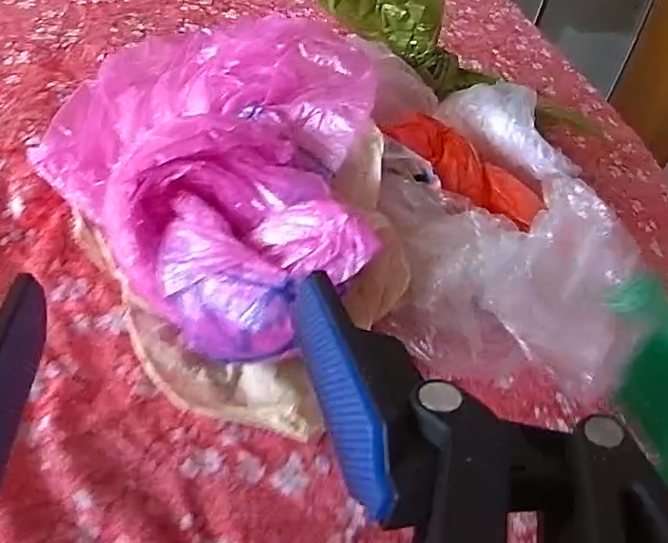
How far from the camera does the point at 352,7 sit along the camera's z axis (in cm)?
24.3

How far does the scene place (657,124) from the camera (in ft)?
5.27

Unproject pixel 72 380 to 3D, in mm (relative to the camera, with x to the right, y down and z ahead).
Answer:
(-79, 37, 168)

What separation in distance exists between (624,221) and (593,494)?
27.7 cm

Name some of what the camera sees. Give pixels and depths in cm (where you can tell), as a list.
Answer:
- orange bag (472, 162): 22.8 cm
- clear bag (510, 276)

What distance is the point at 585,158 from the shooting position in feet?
1.12

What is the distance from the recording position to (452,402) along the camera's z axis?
0.09 metres

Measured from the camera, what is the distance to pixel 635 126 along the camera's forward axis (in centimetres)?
169.8

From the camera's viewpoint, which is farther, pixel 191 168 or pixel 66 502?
pixel 191 168

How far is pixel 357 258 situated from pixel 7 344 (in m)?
0.10

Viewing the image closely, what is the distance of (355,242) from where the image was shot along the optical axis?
0.16m

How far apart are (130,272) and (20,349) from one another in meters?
0.08

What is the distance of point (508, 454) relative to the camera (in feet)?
0.26

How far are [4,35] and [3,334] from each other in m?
0.26

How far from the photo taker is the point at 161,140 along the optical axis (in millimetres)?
174

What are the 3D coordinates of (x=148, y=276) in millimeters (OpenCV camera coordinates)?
(-56, 2, 174)

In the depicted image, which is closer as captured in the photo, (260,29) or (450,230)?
(450,230)

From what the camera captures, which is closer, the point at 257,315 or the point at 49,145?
the point at 257,315
